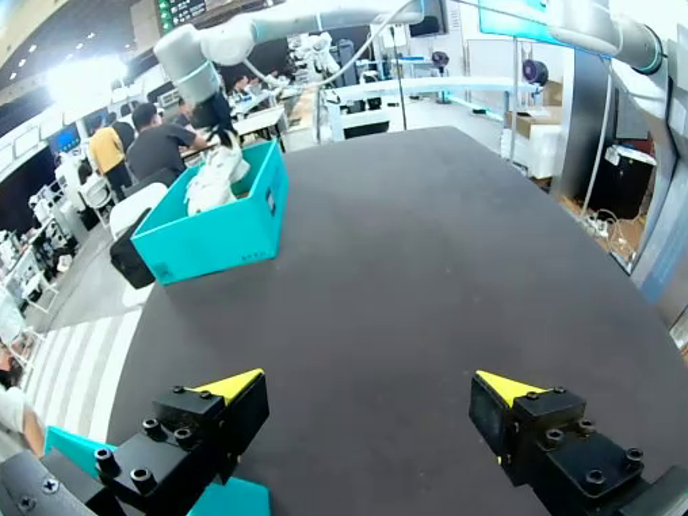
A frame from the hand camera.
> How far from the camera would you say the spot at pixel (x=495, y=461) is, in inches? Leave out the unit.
8.5
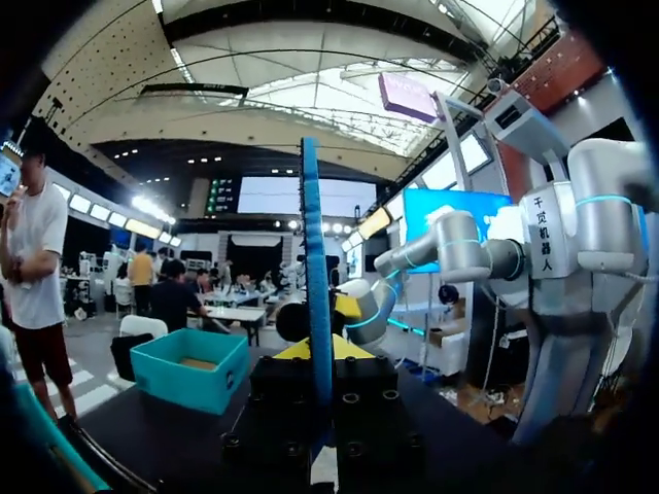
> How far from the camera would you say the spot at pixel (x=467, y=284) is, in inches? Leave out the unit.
68.0
